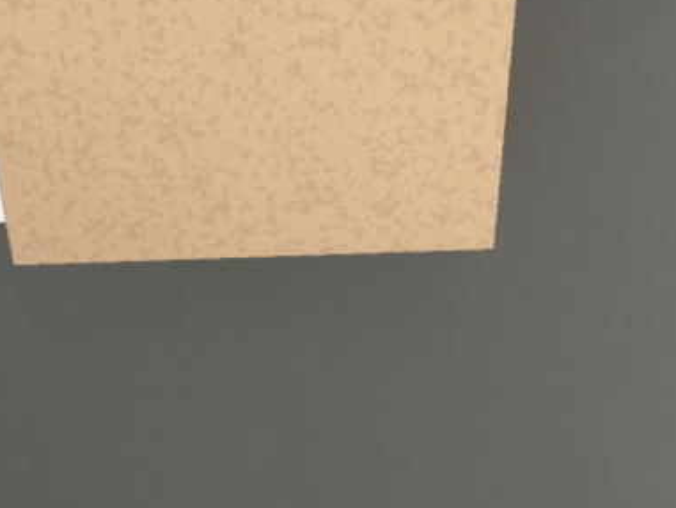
depth of the box at (240, 59)
Options: 2526 millimeters | 319 millimeters | 1268 millimeters | 636 millimeters
=> 319 millimeters
So how far away from us is the spot at (487, 16) in this picture?
Options: 162 millimeters | 319 millimeters
=> 319 millimeters
Who's closer to the camera, the spot at (611, 301) or the spot at (197, 71)?
Options: the spot at (197, 71) | the spot at (611, 301)
=> the spot at (197, 71)
Let me know whether the spot at (13, 199) is farther from the camera than 760 millimeters.
Options: No | Yes
=> No
